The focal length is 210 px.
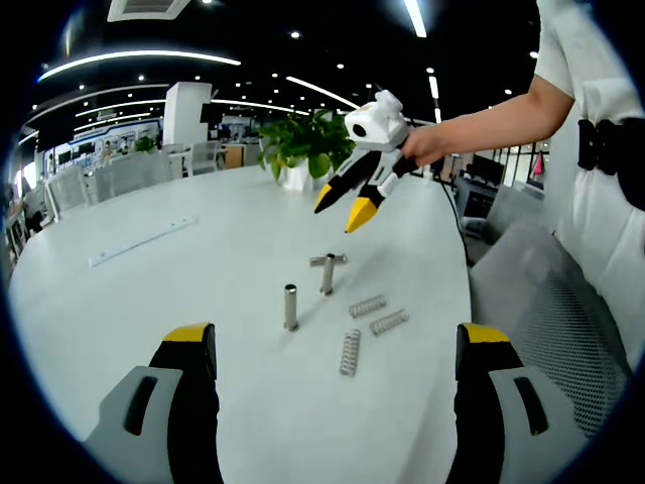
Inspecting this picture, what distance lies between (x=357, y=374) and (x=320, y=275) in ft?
0.539

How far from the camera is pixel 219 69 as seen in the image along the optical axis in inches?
138.80

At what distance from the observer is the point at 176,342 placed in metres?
0.069

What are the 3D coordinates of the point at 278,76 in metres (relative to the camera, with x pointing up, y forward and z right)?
(4.189, 4.325, -1.374)

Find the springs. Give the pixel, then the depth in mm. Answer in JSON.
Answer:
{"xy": [349, 352], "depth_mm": 197}

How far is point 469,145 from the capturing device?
0.261 m

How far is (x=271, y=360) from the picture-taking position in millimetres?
177

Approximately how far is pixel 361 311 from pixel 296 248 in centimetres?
17.7

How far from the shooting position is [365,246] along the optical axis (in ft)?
1.369

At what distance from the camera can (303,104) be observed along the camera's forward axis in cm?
564.8

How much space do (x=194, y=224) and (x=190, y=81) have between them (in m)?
6.236

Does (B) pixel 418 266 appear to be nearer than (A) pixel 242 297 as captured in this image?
No

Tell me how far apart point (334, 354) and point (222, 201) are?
21.64 inches

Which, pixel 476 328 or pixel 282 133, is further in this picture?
pixel 282 133

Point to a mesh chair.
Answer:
(564,322)

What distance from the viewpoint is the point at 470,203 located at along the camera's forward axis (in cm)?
219.9

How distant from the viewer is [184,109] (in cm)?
386.6

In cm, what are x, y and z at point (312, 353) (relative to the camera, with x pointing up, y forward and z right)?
(-11.9, 19.3, -1.8)
